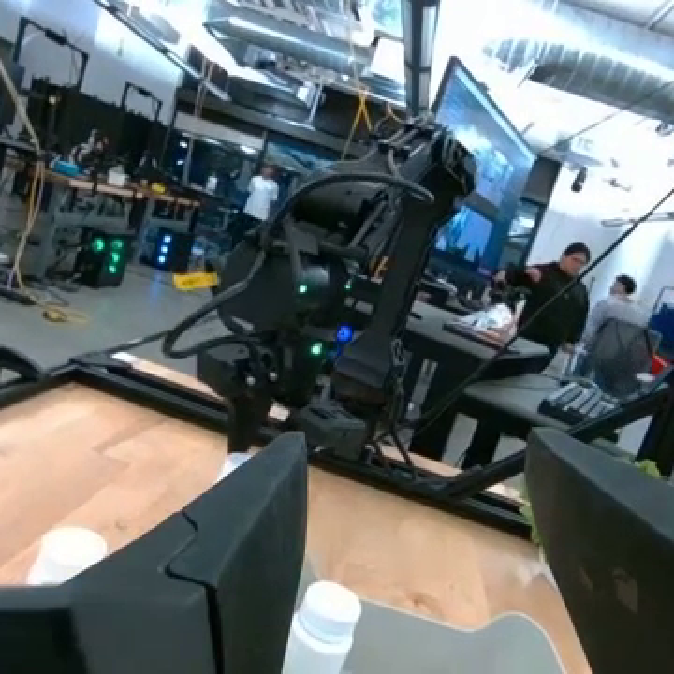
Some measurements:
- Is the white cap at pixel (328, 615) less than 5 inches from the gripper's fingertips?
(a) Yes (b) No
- b
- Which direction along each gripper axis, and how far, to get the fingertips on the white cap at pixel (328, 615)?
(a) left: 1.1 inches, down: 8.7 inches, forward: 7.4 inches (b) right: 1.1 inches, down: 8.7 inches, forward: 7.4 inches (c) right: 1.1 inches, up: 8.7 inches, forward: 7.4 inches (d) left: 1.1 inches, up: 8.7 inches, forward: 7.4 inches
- a
